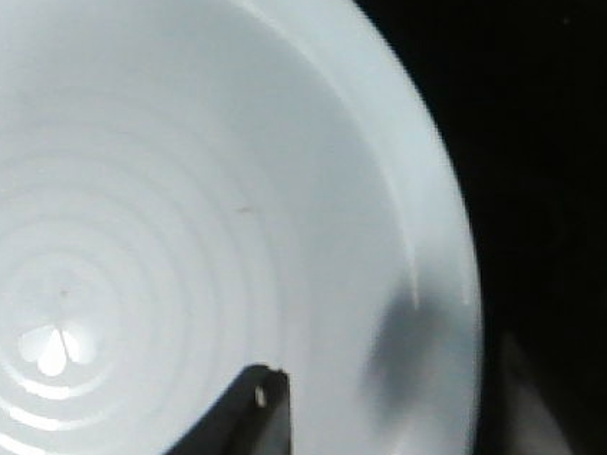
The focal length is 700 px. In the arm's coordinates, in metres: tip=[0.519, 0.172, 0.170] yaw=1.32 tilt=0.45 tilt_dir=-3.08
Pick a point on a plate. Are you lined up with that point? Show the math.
Plate: at (138, 178)
Spot straight below the gripper: (401, 402)
Error right in the image ≈ -0.054 m
Error up in the image ≈ 0.043 m
Image right, in the arm's axes = (cos(yaw), sin(yaw)) = (cos(1.32), sin(1.32)) = (0.248, 0.969)
Image up, in the arm's axes = (-sin(yaw), cos(yaw)) = (-0.969, 0.248)
Move = error right * image right + error up * image up = -0.054 * (0.248, 0.969) + 0.043 * (-0.969, 0.248) = (-0.055, -0.042) m
New position = tip + move = (0.519, 0.172) + (-0.055, -0.042) = (0.464, 0.130) m
Distance to move = sqrt((-0.055)^2 + (-0.042)^2) = 0.069 m
Lined up (within 0.02 m)? 0.069 >= 0.02, so no
